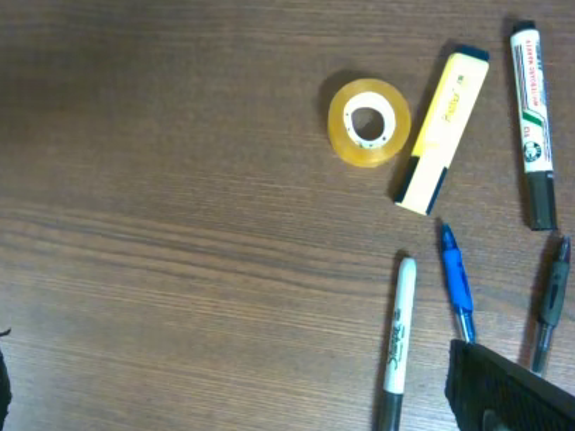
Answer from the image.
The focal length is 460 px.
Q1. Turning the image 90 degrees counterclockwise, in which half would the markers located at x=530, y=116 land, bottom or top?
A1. top

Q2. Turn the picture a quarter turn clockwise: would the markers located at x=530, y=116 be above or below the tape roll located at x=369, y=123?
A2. below

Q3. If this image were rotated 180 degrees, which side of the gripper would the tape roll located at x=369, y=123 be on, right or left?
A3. left

